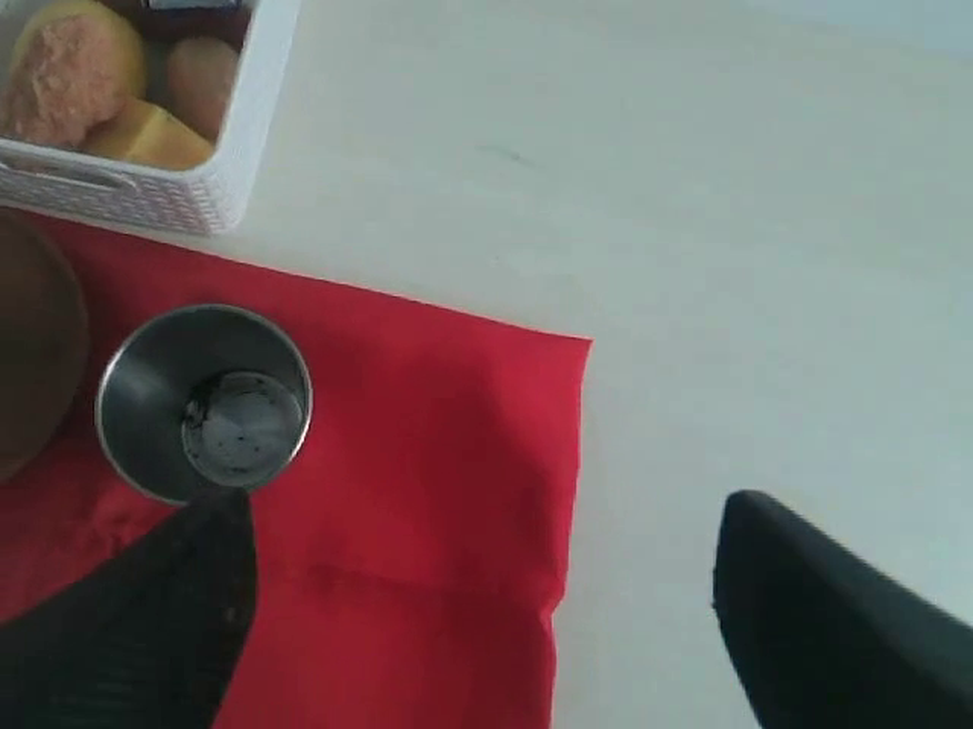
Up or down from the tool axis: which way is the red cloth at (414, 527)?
down
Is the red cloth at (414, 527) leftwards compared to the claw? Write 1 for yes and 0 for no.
1
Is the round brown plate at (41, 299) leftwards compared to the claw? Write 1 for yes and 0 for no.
1
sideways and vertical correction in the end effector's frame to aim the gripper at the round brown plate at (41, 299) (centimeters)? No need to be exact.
20 centimeters to the left, then 3 centimeters down
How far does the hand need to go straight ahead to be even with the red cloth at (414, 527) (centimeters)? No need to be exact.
19 centimeters
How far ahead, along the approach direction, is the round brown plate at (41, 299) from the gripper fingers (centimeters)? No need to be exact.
23 centimeters
